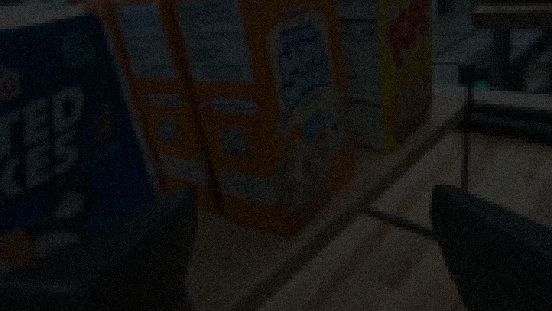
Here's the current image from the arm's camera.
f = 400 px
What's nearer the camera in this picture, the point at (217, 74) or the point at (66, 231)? the point at (66, 231)
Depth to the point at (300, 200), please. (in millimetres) 199 mm
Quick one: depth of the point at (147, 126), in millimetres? 227 mm
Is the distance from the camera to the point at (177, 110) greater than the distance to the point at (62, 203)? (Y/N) Y
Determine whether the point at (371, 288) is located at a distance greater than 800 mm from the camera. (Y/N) N
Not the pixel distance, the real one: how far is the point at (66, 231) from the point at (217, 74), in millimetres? 92 mm
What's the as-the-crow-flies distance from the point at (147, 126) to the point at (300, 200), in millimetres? 98 mm
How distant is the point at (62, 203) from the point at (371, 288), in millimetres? 302 mm
